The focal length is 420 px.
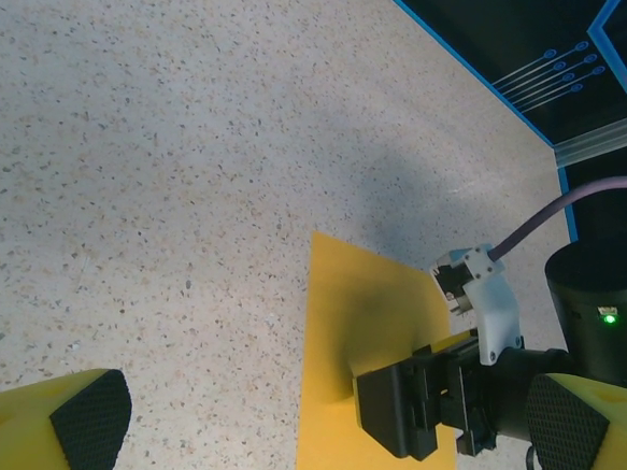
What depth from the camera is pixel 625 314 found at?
0.18 m

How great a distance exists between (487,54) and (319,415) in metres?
0.60

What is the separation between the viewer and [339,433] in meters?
0.30

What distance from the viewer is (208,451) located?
0.24 meters

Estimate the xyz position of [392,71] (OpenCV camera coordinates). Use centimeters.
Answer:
(9.0, -18.8, 47.9)

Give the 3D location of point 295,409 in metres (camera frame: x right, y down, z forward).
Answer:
(-0.012, 0.119, 0.285)

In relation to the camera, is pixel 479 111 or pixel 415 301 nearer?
pixel 415 301

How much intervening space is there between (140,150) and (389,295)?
0.784ft

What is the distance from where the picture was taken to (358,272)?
0.36 meters

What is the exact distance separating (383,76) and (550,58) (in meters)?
0.36

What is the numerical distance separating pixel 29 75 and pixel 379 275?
28.8 cm

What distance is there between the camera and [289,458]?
0.27m

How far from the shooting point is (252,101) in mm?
329

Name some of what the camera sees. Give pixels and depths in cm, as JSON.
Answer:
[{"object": "sheet", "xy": [338, 337], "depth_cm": 32.7}]

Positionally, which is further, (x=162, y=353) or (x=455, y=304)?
(x=455, y=304)

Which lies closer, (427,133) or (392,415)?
(392,415)

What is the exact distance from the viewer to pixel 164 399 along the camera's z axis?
0.23 meters

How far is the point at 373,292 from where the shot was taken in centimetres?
36.7
